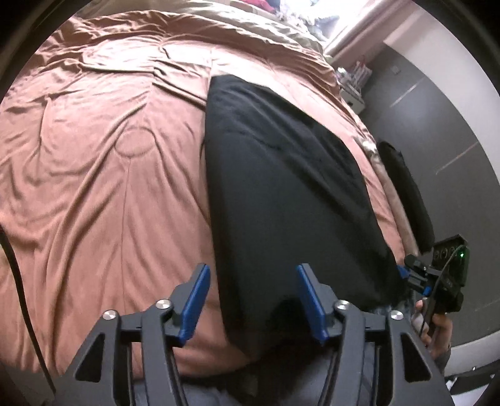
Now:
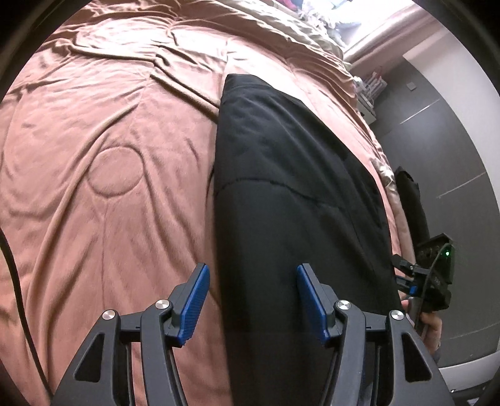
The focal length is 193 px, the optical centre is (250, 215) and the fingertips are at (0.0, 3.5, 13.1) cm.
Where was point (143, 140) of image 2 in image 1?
[153, 124]
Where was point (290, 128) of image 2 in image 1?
[265, 111]
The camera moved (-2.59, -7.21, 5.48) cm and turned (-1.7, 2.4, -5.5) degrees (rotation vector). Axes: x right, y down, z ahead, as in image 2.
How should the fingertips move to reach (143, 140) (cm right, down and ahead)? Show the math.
Match in image 1: (153, 124)
Lens distortion: too large to triangulate
Depth by eye ≈ 15.5 cm
Right of the camera ≈ -10.3 cm
Down from the camera ≈ -7.3 cm
Offset = (right, down, depth) - fingertips = (-10.3, -7.3, 15.5) - (0.0, 3.5, 13.1) = (-10.3, -10.8, 2.4) cm
Between the fingers? no
